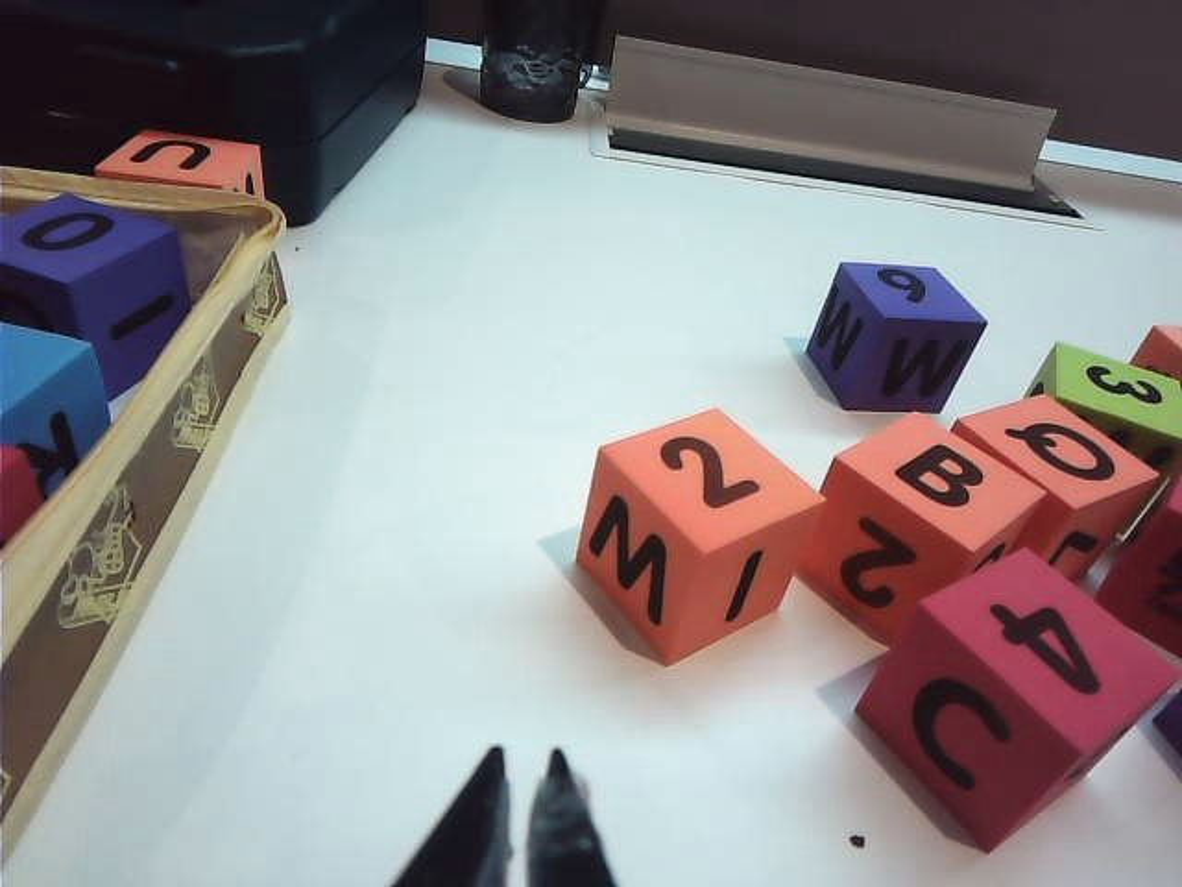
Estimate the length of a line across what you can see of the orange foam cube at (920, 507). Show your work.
True span ≈ 7.2 cm
Edges: (850, 618), (963, 440)
Span in the image = √((963 - 850)² + (618 - 440)²) = 211 px
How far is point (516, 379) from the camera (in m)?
0.364
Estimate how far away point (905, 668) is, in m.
0.233
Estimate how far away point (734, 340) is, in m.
0.421
